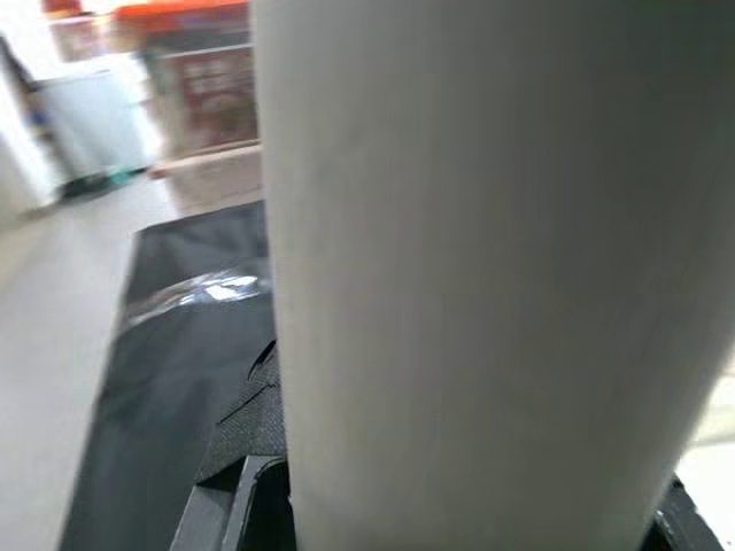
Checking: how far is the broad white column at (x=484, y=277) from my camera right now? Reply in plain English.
1.6in or so.

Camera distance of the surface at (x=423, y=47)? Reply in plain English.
Approximately 1.4in.

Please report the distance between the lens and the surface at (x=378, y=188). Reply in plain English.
Roughly 1.6in from the viewpoint.

